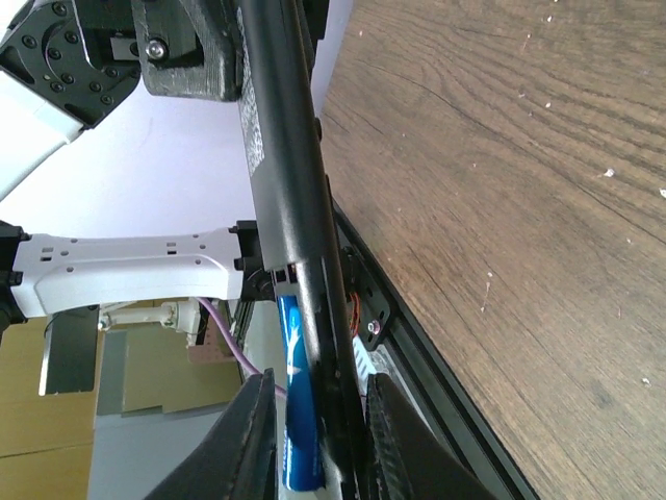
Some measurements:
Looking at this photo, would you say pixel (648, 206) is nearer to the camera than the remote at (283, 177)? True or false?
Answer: false
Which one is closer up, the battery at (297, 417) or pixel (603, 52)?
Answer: the battery at (297, 417)
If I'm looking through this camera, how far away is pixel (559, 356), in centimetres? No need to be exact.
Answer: about 26 cm
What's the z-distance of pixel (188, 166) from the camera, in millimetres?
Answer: about 679 mm
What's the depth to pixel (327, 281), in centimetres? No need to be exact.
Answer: about 9 cm
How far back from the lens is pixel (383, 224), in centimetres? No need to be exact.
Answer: about 46 cm
